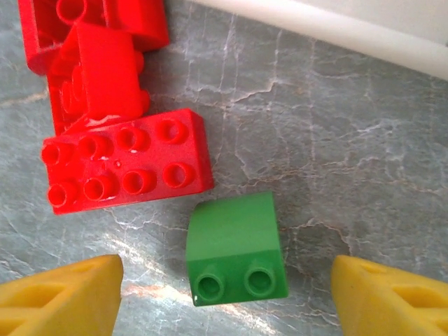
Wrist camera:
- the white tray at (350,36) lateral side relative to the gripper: Right
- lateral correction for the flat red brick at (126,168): Left
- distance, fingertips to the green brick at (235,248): 1.0 centimeters
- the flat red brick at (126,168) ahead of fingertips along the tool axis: 2.4 centimeters
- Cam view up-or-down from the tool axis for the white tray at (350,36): Up
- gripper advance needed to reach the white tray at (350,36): 2.2 centimeters
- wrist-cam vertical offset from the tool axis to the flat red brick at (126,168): Up by 2.6 centimeters
